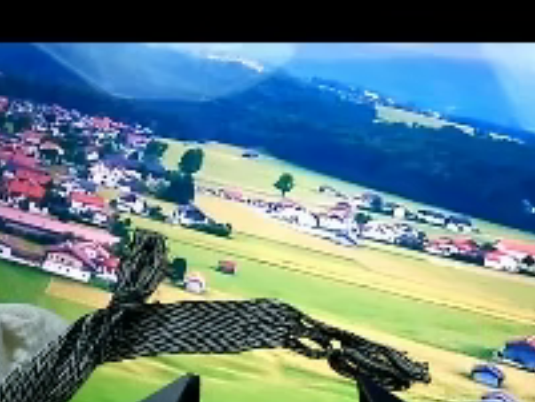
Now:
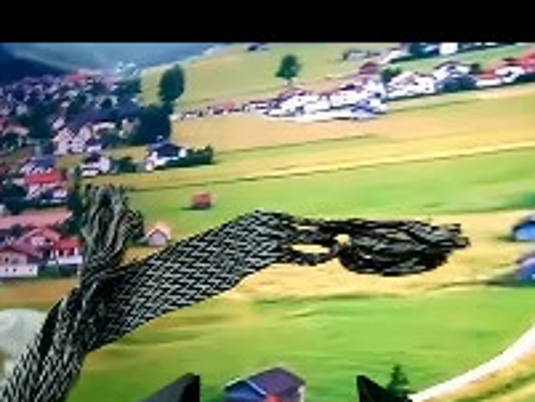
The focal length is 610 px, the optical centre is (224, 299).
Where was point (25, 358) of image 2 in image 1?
[44, 353]
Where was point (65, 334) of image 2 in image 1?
[85, 344]
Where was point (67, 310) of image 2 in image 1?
[90, 325]
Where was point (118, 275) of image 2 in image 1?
[140, 310]
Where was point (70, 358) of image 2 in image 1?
[85, 366]
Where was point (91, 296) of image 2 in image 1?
[116, 320]
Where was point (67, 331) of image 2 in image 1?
[88, 343]
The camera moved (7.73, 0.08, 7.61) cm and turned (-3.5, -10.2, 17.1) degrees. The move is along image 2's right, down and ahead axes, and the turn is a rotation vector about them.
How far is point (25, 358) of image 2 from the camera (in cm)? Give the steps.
Match in image 1: (44, 353)
Lens distortion: small
Corrected for the turn = (44, 353) rotated by (3.5, 10.2, -17.1) degrees = (174, 348)
Parallax in x = 174 - 25 = 149 px
Pixels from centre = 174 - 224 = -50 px
Depth = (focal length * move right - pixels from centre * move ahead) / parallax = (610 * 7.73 - (-50) * 7.61) / 149 = (4715.3 - (-380.5)) / 149 = 5095.8 / 149 = 34.2 cm
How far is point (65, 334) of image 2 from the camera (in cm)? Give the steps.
Match in image 1: (85, 344)
Lens distortion: small
Corrected for the turn = (85, 344) rotated by (3.5, 10.2, -17.1) degrees = (208, 328)
Parallax in x = 208 - 65 = 143 px
Pixels from centre = 208 - 224 = -16 px
Depth = (focal length * move right - pixels from centre * move ahead) / parallax = (610 * 7.73 - (-16) * 7.61) / 143 = (4715.3 - (-121.76)) / 143 = 4837.06 / 143 = 33.8 cm
